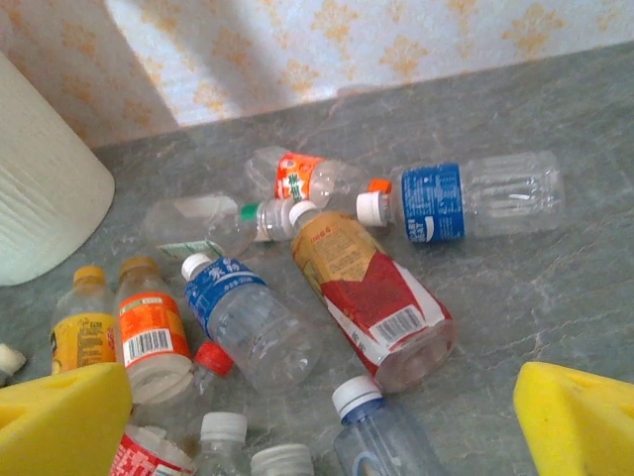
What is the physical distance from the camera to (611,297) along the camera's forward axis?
0.277 meters

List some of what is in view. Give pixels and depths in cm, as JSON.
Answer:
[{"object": "blue-necked bottle", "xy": [381, 436], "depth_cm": 24.2}, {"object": "blue label", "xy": [434, 202], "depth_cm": 30.6}]

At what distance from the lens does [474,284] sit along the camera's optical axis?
317 millimetres

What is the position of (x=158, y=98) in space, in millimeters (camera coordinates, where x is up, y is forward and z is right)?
(209, 591, -250)

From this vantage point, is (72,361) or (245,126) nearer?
(72,361)

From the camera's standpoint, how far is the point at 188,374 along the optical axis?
311 millimetres

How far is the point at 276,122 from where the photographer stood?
0.546 m

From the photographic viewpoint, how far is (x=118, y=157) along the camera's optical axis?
24.92 inches

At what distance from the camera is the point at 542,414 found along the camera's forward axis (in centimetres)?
8.3

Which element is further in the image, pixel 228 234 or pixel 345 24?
pixel 345 24

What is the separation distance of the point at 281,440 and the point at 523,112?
39.5 centimetres

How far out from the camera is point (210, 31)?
492 millimetres

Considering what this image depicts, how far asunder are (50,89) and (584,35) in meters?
0.749

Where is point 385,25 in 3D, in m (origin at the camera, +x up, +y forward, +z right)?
(0.246, 0.452, 0.076)

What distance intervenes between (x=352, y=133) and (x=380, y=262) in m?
0.242

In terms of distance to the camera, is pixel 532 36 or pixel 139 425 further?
pixel 532 36

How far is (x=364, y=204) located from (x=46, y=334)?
393 mm

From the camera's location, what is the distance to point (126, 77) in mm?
571
